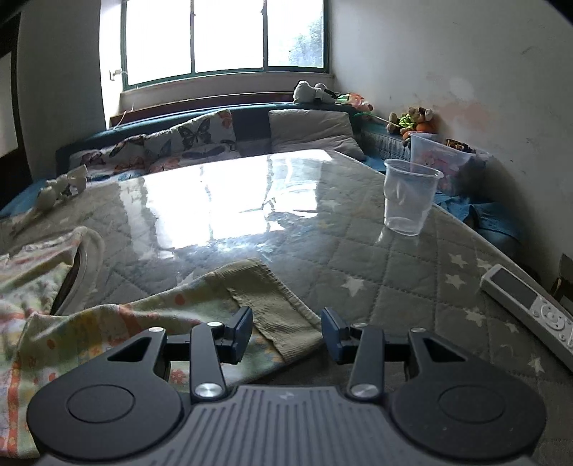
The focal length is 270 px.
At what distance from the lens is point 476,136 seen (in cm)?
108.4

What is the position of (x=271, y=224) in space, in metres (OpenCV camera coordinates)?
(-0.017, -0.026, 0.295)

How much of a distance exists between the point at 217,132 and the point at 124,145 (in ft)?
2.010

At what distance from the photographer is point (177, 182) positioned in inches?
16.92

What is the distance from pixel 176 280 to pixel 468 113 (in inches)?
63.21

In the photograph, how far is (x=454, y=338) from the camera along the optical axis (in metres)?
0.155

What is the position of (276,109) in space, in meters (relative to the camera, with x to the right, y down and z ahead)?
(-0.070, -0.966, 1.667)

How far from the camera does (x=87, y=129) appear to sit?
1360 mm

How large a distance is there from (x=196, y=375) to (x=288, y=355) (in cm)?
10.0

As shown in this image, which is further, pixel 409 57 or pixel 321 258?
pixel 409 57

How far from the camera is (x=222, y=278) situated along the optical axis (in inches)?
7.98

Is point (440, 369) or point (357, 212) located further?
point (357, 212)

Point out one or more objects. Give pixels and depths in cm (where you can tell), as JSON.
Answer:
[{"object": "round dark inset", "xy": [70, 283], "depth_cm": 21.2}, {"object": "cloth", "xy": [107, 323], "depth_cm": 16.2}, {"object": "toy", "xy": [61, 190], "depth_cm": 41.1}, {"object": "clear cup", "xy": [408, 197]}, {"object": "table", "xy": [375, 272], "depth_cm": 22.3}, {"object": "remote", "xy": [529, 308]}]

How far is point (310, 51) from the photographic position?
7.201 ft

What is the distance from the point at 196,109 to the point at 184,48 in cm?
87.5

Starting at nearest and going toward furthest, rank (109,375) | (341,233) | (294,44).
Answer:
1. (109,375)
2. (341,233)
3. (294,44)

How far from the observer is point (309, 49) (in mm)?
2181

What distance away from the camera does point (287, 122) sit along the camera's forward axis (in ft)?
5.371
